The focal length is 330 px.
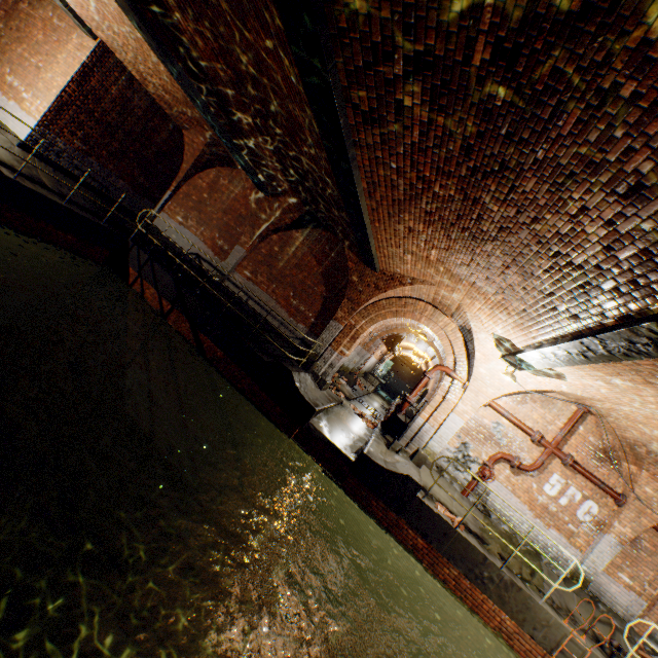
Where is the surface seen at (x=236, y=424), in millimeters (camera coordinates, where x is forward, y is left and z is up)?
(9789, 2738, -2830)

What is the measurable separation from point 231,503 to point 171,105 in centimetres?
1331

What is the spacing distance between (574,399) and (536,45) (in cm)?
1004

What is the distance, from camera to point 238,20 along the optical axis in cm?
490

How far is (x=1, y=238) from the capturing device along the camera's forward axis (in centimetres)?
881

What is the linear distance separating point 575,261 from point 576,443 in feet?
26.6

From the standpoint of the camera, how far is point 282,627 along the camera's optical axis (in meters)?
8.18

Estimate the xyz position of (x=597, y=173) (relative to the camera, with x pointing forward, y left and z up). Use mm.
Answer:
(3104, -2536, 1469)

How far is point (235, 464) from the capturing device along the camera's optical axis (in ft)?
31.5

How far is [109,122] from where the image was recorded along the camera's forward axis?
11.1m

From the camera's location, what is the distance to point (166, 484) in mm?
9539

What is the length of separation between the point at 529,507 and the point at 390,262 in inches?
329

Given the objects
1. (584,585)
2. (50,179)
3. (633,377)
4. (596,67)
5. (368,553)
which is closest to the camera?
(596,67)

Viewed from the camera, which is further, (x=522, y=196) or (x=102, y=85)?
(x=102, y=85)

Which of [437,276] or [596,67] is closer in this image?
[596,67]

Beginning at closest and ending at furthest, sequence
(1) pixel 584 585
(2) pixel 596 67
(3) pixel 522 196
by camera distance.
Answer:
(2) pixel 596 67 < (3) pixel 522 196 < (1) pixel 584 585

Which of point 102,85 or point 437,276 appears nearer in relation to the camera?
point 437,276

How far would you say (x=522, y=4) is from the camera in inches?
94.7

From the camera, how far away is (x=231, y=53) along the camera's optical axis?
19.4 feet

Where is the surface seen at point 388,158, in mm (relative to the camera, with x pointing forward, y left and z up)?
(4984, -896, 2578)

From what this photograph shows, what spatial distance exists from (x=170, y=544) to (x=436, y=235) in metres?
9.78

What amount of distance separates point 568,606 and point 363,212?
11.1 metres

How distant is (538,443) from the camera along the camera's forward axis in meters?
9.96
